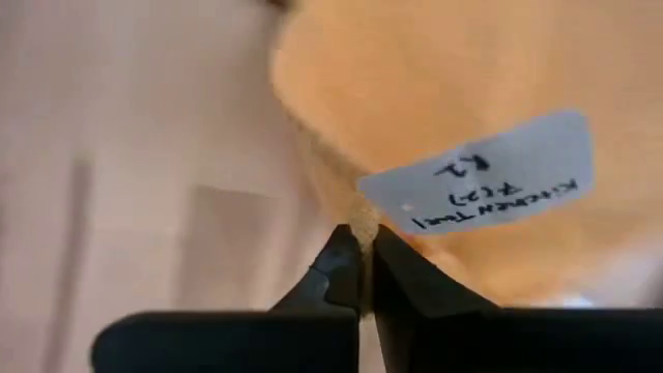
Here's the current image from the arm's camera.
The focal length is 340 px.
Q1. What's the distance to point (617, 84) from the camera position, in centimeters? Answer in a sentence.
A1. Point (617, 84) appears at a camera distance of 20.2 centimetres.

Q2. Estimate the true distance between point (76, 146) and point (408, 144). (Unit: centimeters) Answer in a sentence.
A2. The vector from point (76, 146) to point (408, 144) has a length of 16.4 centimetres.

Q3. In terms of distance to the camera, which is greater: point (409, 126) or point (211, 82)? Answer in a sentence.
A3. Of point (409, 126) and point (211, 82), the camera is farther from point (409, 126).

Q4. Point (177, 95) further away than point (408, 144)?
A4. No.

